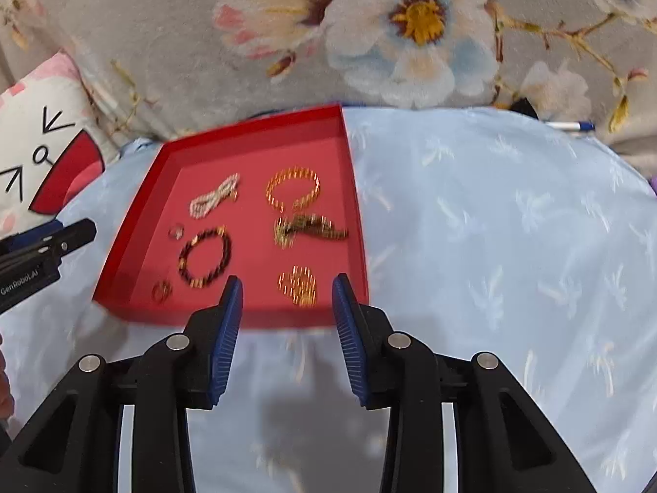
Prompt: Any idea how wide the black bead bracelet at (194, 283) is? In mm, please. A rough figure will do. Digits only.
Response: 64

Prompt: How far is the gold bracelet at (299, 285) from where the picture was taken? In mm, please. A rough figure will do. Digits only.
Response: 250

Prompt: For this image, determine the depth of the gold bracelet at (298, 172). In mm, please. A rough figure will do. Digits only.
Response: 341

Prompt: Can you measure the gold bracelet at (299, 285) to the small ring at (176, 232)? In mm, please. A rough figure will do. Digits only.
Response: 165

